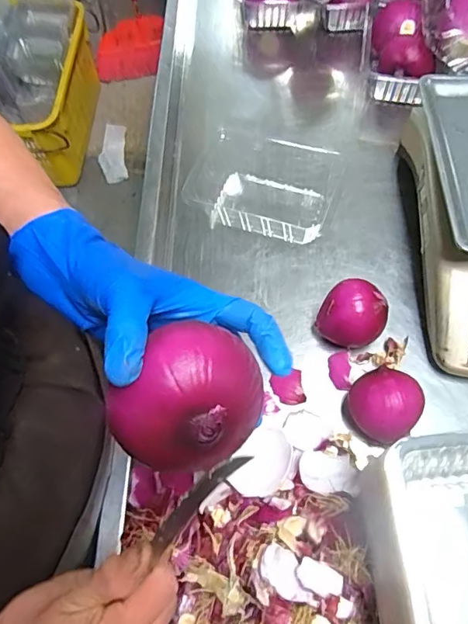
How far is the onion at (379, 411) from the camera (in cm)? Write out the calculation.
Endpoints: (406, 373), (361, 436)
True size ≈ 7.5 cm
Size in pixels = √((406 − 361)² + (436 − 373)²) = 77 px
Focal length ≈ 480 px
Depth = focal length × true size / size in pixels = 480 × 7.5 / 77 = 46.8 cm
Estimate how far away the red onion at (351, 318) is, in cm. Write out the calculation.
Endpoints: (315, 317), (388, 317)
True size ≈ 7.6 cm
Size in pixels = 388 − 315 = 73 px
Depth = focal length × true size / size in pixels = 480 × 7.6 / 73 = 50.0 cm
